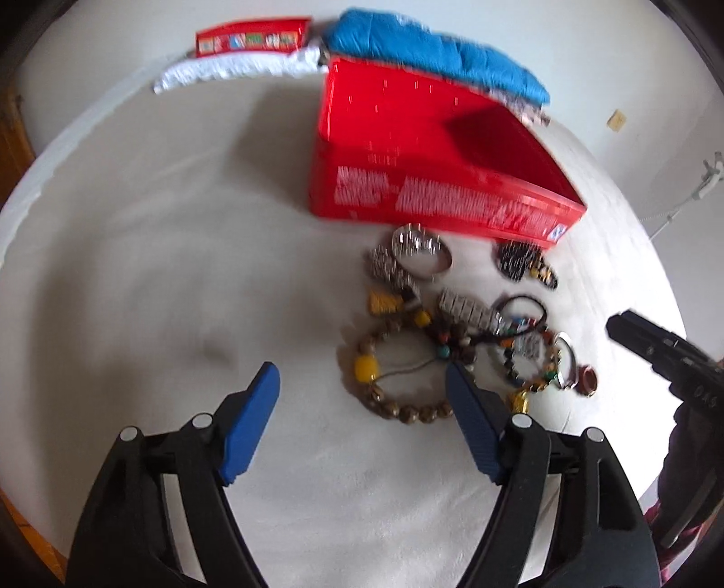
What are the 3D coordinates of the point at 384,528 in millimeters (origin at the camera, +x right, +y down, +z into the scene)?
(12, 126, 113)

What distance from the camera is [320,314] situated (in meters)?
0.165

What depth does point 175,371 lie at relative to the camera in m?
0.129

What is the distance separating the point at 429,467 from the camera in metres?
0.134

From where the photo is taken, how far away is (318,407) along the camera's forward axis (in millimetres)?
140

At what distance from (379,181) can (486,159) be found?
0.230 m

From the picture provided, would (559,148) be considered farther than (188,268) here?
Yes

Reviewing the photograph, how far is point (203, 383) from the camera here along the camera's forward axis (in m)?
0.131

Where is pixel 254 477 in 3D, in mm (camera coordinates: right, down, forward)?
(-57, 94, 115)

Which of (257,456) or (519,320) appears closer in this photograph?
(257,456)

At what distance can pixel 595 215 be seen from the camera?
340 millimetres

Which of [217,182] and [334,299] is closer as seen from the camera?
[334,299]

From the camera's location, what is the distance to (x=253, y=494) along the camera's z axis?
0.360 ft

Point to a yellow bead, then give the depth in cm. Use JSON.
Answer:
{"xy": [366, 368], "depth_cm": 14.8}

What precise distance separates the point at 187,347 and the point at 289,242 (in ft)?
0.319

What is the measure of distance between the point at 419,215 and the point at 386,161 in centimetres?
5.7

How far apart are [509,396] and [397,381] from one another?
82 millimetres

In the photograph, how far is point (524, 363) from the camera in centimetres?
17.8
